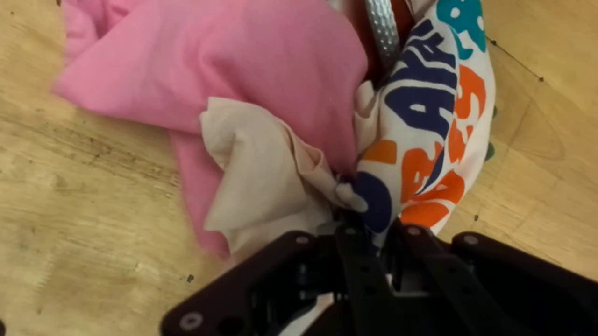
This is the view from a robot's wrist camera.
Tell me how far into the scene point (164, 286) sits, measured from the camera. ~26.2 cm
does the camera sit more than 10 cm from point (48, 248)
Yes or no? yes
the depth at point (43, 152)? ~23.2 cm
